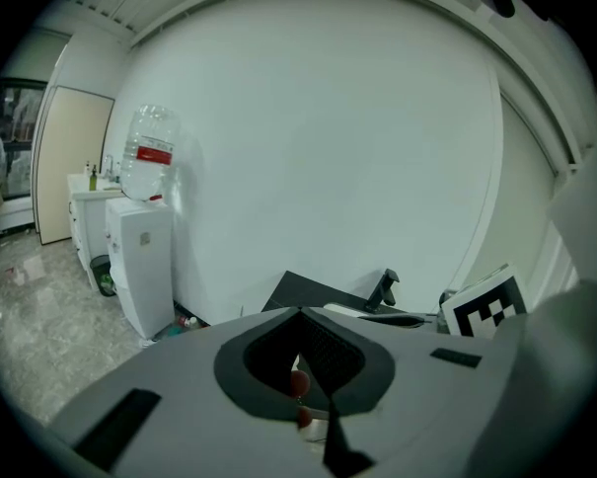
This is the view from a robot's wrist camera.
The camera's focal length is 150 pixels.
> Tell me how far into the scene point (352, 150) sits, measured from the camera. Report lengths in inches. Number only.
18.2
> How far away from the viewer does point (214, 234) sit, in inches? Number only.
25.4
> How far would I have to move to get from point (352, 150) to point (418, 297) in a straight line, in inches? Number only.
27.2
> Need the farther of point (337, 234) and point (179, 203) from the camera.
point (179, 203)
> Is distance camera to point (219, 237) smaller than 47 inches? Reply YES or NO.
YES
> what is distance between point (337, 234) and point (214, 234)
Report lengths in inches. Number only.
21.8
